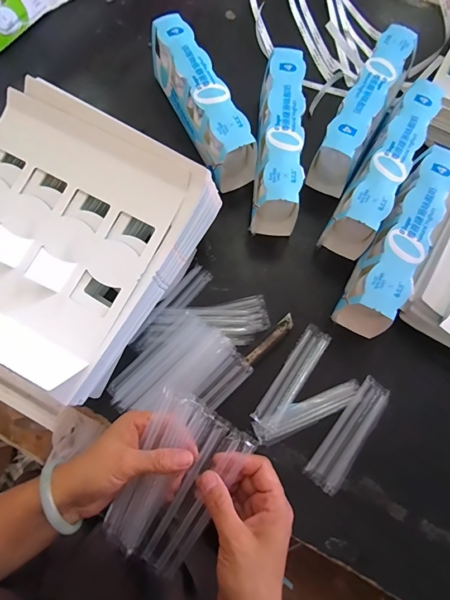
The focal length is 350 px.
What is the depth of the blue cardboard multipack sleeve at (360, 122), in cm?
57.2
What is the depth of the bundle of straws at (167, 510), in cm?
32.0
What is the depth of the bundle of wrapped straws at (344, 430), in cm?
47.3
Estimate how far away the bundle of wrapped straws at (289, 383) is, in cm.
49.2
